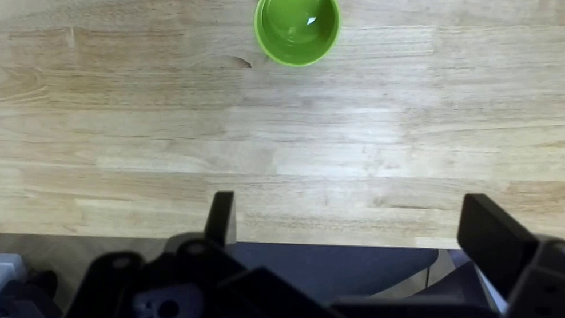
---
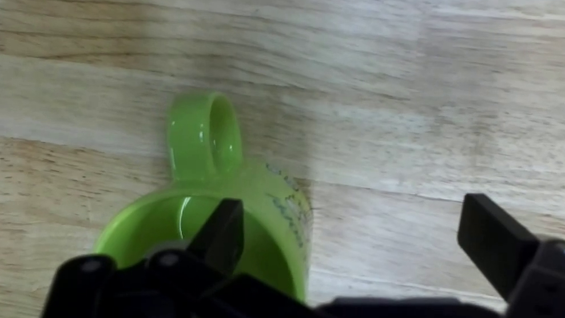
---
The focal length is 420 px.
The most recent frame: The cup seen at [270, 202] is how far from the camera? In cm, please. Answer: 17.5 cm.
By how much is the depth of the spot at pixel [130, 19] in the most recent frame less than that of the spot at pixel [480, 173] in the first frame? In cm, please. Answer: 34.0 cm.
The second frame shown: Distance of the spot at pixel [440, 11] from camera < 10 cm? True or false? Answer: False.
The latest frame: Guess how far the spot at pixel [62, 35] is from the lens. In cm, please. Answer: 24.6 cm.
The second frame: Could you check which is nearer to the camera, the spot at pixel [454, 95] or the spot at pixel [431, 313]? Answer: The spot at pixel [431, 313].
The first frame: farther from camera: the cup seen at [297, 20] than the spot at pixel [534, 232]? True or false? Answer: False.
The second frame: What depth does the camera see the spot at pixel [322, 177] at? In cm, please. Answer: 24.2 cm.
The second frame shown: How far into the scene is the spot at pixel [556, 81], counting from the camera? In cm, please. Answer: 22.0 cm.
